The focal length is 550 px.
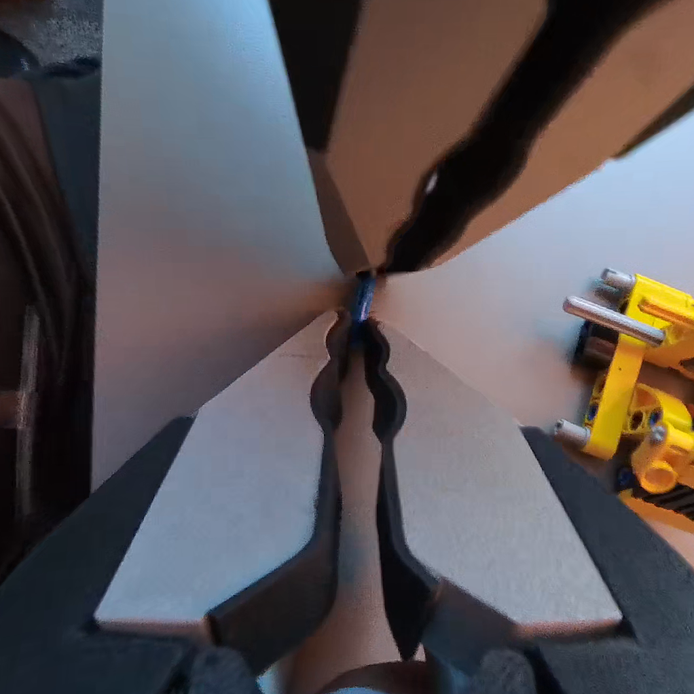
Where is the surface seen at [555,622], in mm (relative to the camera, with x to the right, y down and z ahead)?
(25, 33, 62)

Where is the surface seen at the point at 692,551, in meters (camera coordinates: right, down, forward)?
(0.098, 0.058, 0.149)

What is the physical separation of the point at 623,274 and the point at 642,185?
3.6cm

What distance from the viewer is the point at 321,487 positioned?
0.08 m

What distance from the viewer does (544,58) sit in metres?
0.09

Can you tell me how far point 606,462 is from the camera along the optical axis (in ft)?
0.50

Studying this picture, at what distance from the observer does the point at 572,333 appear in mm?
161

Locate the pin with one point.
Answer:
(363, 300)

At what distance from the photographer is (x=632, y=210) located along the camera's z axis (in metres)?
0.17

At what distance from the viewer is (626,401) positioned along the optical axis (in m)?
0.15

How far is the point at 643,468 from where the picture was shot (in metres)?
0.12

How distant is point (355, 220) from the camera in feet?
0.36
